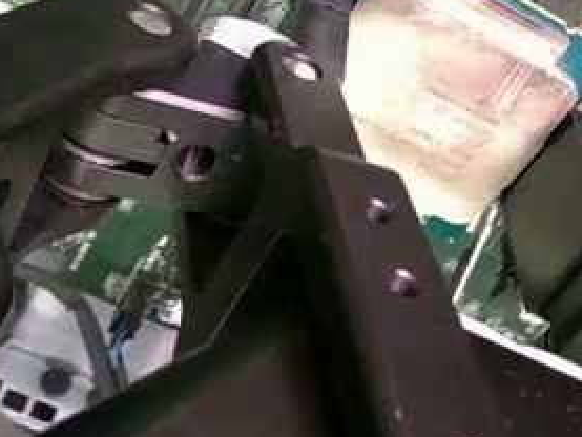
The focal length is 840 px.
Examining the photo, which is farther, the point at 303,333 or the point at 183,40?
the point at 183,40

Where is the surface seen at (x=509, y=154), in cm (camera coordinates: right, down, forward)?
(4.0, -1.2, 14.9)

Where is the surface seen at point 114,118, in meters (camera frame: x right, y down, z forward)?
(-0.020, -0.012, 0.100)

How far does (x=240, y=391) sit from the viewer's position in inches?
2.76

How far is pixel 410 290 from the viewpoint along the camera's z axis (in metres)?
0.08

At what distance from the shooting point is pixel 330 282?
77mm

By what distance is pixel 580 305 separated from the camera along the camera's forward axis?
122mm

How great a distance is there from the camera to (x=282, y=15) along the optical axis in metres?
0.19

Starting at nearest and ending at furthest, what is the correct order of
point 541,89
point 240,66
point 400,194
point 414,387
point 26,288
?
point 414,387 → point 400,194 → point 240,66 → point 541,89 → point 26,288

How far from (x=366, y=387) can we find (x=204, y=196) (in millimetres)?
49

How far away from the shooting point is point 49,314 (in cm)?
28.8

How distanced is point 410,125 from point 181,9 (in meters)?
0.07

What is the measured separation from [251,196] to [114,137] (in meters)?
0.02

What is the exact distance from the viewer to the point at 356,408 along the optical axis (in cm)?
6.8

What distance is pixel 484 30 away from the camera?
0.13 metres

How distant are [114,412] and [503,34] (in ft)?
0.31

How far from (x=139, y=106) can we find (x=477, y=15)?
62 millimetres

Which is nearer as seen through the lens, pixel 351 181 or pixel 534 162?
pixel 351 181

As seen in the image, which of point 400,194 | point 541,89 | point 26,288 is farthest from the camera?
point 26,288

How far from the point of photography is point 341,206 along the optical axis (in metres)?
0.08

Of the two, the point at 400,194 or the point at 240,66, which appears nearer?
the point at 400,194

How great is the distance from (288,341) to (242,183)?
1.47 inches

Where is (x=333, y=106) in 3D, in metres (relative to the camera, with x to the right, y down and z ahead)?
(0.005, -0.014, 0.106)
